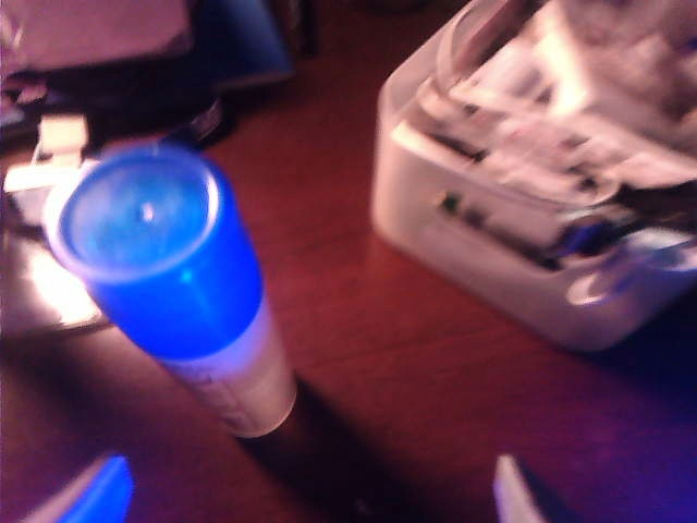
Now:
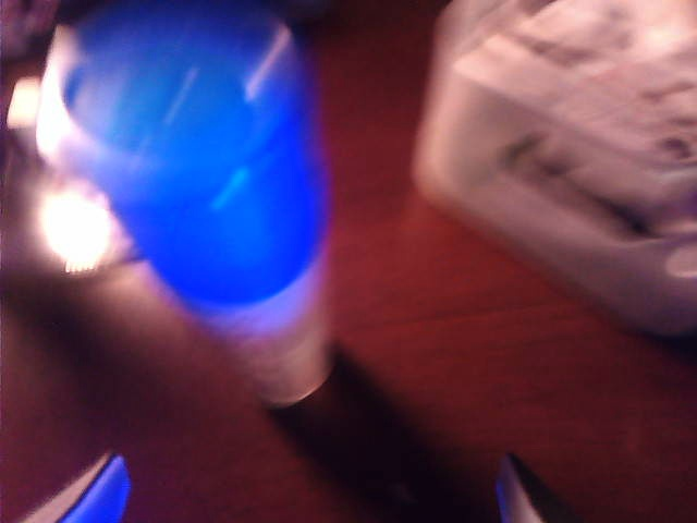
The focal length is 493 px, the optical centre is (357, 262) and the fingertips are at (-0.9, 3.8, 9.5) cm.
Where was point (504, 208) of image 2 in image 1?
[439, 251]
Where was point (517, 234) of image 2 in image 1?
[454, 273]
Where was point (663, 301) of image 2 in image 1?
[581, 322]
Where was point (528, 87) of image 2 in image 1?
[446, 153]
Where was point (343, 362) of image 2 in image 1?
[308, 394]
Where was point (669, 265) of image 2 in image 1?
[576, 292]
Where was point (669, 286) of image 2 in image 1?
[581, 309]
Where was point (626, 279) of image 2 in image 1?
[545, 306]
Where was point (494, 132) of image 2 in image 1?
[424, 189]
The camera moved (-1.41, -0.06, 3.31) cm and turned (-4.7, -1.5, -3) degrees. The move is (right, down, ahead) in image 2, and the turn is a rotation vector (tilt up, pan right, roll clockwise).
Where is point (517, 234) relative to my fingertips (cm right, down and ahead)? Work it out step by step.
Match in image 1: (454, 273)
Lens distortion: small
Corrected for the turn = (454, 273) rotated by (4.7, 1.5, 3) degrees = (468, 238)
Shift in x = 468 − 517 = -49 px
Pixels from centre = 468 − 357 = 111 px
Depth = (focal length × move right − pixels from centre × move ahead) / shift = (493 × (-1.41) − 111 × 3.31) / (-49) = (-695.13 − 367.41) / (-49) = -1062.54 / (-49) = 21.7 cm
Right of the camera = (x − centre x) × depth / focal length = (517 − 357) × 21.7 / 493 = 7.0 cm
Down from the camera = (y − centre y) × depth / focal length = (234 − 262) × 21.7 / 493 = -1.2 cm
Offset = (right, down, depth) − fingertips = (7.0, -1.2, 21.7) − (-0.9, 3.8, 9.5) = (7.9, -5.0, 12.2) cm
Would the fingertips close on that exact spot? no
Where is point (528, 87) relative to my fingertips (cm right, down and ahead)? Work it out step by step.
Match in image 1: (446, 153)
Lens distortion: small
Corrected for the turn = (446, 153) rotated by (4.7, 1.5, 3) degrees = (468, 114)
Shift in x = 468 − 528 = -60 px
Pixels from centre = 468 − 357 = 111 px
Depth = (focal length × move right − pixels from centre × move ahead) / shift = (493 × (-1.41) − 111 × 3.31) / (-60) = (-695.13 − 367.41) / (-60) = -1062.54 / (-60) = 17.7 cm
Right of the camera = (x − centre x) × depth / focal length = (528 − 357) × 17.7 / 493 = 6.1 cm
Down from the camera = (y − centre y) × depth / focal length = (87 − 262) × 17.7 / 493 = -6.3 cm
Offset = (right, down, depth) − fingertips = (6.1, -6.3, 17.7) − (-0.9, 3.8, 9.5) = (7.0, -10.1, 8.2) cm
Would the fingertips close on that exact spot? no
